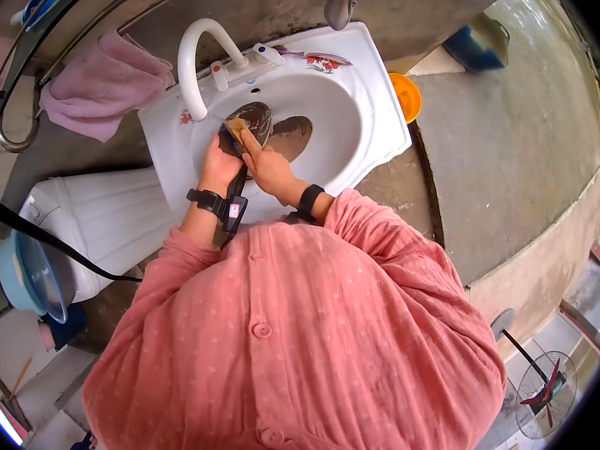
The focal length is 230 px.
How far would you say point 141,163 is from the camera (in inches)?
31.39

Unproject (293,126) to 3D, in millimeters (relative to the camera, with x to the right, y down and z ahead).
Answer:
(-14, -255, 561)

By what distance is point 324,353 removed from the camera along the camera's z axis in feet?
0.501

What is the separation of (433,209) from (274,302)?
4.315 feet

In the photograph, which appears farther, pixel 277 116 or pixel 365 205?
pixel 277 116

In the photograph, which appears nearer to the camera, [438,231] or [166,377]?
[166,377]

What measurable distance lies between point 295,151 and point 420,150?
89.7 cm

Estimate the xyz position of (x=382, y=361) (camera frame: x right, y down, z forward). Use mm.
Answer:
(64, 103, 144)

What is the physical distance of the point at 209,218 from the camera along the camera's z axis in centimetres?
37.7

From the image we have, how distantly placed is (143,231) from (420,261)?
0.966 metres

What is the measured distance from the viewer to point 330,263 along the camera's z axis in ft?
0.729

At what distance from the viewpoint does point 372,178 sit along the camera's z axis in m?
1.234

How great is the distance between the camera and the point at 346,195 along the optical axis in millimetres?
364

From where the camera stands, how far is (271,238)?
281 mm

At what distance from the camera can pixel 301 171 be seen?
1.890ft

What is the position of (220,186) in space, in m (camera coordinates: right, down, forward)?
(-0.147, -0.070, 0.404)

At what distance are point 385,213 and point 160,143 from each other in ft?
1.735

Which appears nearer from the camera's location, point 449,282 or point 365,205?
point 449,282

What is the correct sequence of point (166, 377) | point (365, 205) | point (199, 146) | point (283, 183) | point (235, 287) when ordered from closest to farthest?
1. point (166, 377)
2. point (235, 287)
3. point (365, 205)
4. point (283, 183)
5. point (199, 146)

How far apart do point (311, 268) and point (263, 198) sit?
0.377 meters

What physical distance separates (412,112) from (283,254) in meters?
1.086

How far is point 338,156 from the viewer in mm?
561

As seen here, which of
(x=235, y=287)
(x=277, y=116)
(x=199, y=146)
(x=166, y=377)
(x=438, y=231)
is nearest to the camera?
(x=166, y=377)
